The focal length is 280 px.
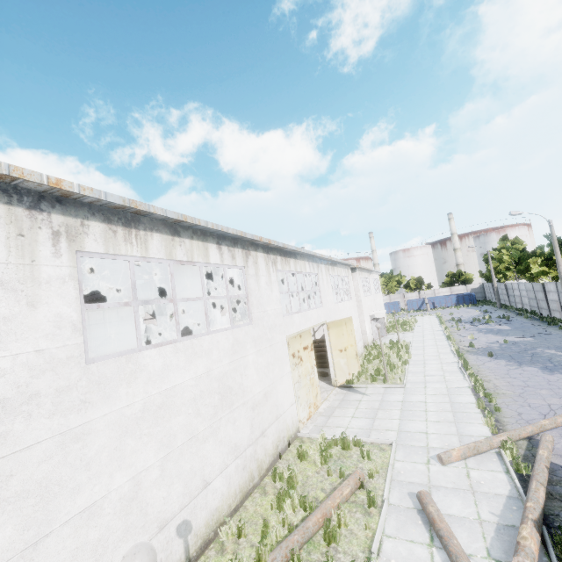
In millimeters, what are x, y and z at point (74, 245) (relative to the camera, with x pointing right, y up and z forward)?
(-3798, 653, 5160)

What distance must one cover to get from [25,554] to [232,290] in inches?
1085

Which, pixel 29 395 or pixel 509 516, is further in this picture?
pixel 509 516

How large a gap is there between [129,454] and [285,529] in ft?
14.4

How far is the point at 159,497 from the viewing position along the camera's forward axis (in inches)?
229

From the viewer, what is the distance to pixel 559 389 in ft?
40.6

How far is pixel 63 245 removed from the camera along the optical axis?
16.4 ft

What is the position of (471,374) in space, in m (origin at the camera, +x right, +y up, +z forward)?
(10.08, -4.94, 14.84)

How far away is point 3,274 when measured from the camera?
4.21 meters

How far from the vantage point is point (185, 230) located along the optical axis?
25.5 feet

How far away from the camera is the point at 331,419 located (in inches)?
500

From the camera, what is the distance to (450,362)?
18.7m

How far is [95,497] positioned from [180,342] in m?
3.14

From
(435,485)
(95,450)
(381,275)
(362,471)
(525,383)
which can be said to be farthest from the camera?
(381,275)

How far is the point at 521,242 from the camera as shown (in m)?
44.4

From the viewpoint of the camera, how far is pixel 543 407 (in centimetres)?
1105

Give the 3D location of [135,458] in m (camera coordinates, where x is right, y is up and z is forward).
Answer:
(-2.85, -3.49, 5.52)

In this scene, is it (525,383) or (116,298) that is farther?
(116,298)

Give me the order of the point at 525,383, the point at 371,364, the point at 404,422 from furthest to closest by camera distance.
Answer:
the point at 371,364, the point at 525,383, the point at 404,422

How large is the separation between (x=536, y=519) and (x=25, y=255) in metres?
10.8

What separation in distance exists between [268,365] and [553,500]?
8137 mm

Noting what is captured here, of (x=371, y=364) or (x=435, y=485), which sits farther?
(x=371, y=364)

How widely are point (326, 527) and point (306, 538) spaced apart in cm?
49
